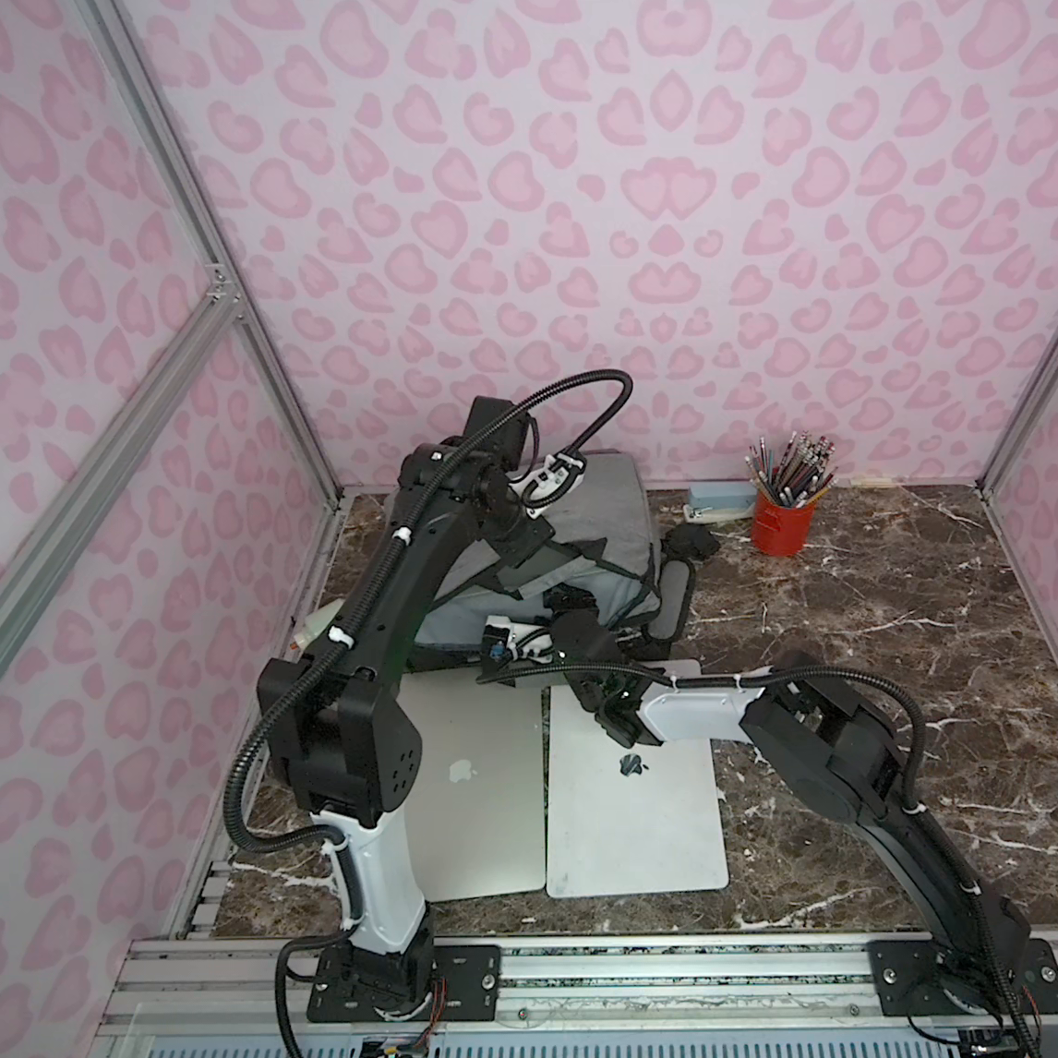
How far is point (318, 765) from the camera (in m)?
0.52
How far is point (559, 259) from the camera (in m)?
0.96
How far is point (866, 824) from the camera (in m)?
0.60
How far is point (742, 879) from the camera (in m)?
0.82
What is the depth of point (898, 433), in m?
1.19
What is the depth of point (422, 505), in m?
0.58
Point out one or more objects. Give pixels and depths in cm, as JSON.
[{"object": "bundle of coloured pencils", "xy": [804, 470], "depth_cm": 104.2}, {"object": "red pencil cup", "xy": [775, 528], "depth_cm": 108.3}]
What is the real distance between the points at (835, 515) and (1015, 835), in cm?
54.8
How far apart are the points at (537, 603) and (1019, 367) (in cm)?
83.9
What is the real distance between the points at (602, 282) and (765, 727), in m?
0.69
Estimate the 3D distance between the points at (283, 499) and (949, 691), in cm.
107.1
